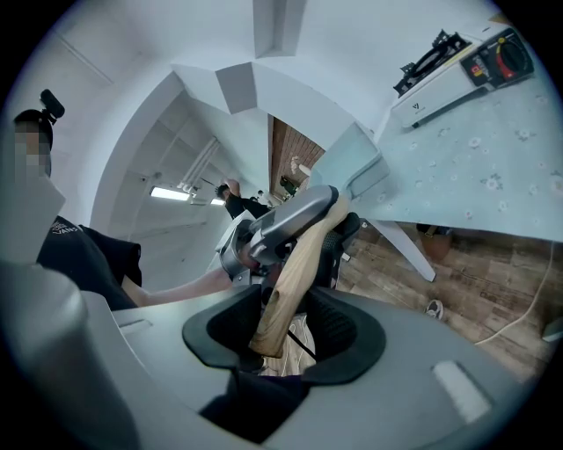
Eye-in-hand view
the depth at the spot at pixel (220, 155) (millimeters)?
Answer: 2974 millimeters
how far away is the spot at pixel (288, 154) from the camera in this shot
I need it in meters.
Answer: 1.622 meters
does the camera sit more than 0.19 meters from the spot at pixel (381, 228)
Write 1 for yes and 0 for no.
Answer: 1
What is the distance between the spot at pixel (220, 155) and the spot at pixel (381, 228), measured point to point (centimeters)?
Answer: 366.1 centimeters
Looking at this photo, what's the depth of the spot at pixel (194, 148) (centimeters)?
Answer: 225.8 centimeters
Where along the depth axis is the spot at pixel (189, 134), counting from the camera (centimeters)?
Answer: 189.1 centimeters
